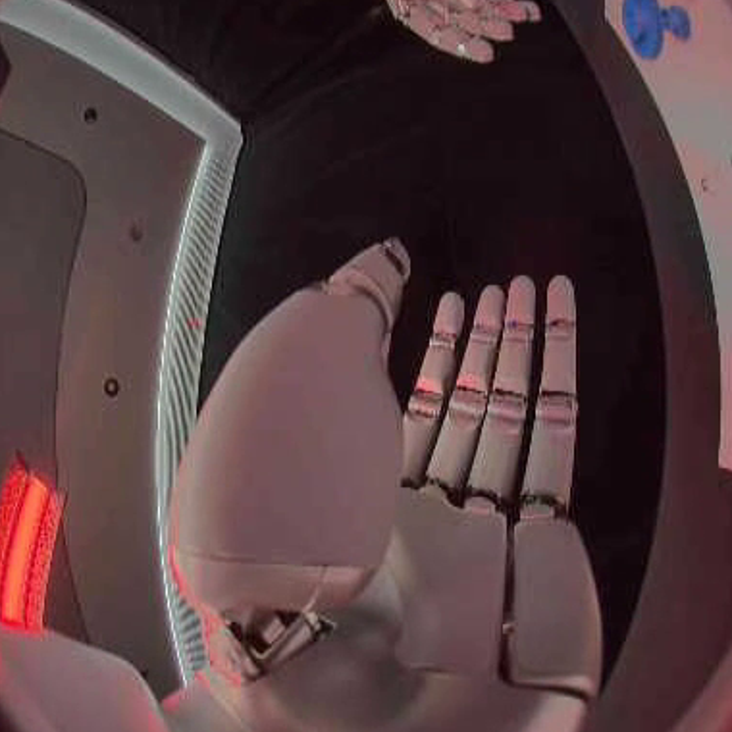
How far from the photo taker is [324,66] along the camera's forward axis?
2.977ft

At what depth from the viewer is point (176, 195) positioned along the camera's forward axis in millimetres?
1155

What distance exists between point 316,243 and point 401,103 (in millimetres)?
474

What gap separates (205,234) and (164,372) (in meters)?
0.662

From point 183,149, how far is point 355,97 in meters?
1.141

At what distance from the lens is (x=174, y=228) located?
3.881 feet

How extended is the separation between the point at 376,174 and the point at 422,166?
152 mm

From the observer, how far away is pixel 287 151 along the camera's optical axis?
988mm

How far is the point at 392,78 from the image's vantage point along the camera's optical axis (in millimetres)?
694

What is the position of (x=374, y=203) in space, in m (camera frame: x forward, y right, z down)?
(0.693, 0.025, -0.374)

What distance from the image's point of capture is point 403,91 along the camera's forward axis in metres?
0.663

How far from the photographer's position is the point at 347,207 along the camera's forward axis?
2.459 ft

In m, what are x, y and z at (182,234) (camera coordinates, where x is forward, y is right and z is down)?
(1.225, -1.084, -0.592)

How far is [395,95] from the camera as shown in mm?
680

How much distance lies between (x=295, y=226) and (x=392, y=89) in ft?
1.741

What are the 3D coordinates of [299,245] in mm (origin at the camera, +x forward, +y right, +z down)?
(860, -235, -336)

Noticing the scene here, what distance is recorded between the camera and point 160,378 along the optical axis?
1.196 meters

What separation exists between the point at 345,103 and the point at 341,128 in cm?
11.5
